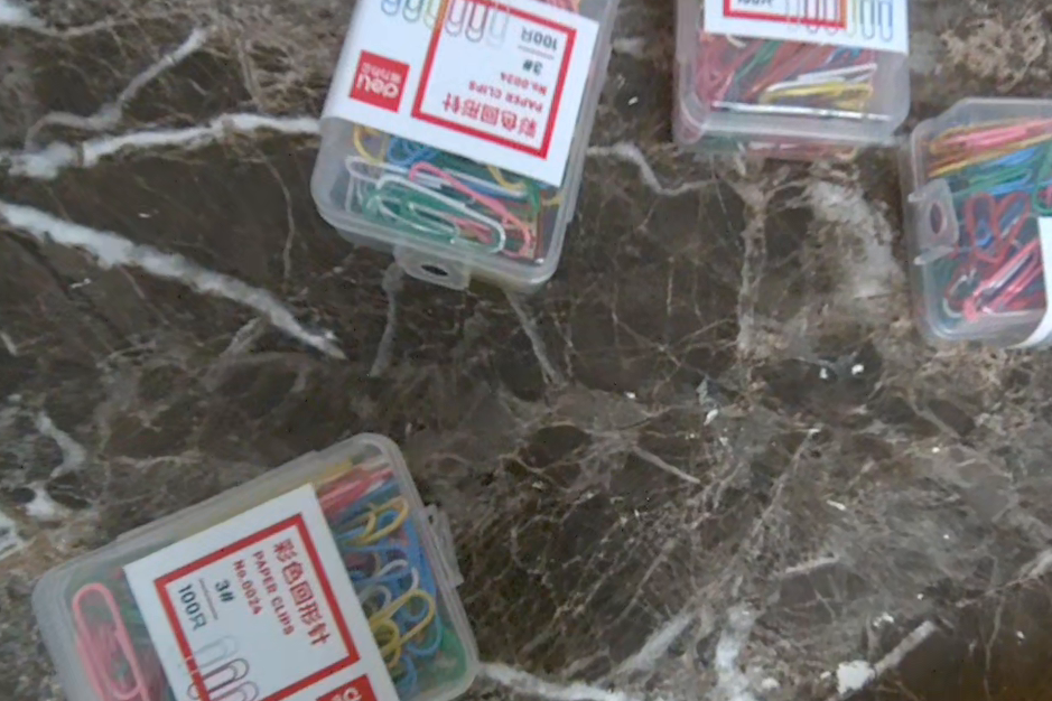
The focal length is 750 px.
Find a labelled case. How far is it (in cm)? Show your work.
Pixel: (465, 218)
Endpoints: (341, 60), (588, 137)
Size in pixels = √((588 - 341)² + (137 - 60)²) = 259 px
Physical size ≈ 5.2 cm
Depth = focal length · physical size / size in pixels = 750 · 5.2 / 259 = 15.1 cm
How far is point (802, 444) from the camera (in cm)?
18.6
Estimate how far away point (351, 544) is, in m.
0.145
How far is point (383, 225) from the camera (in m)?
0.158
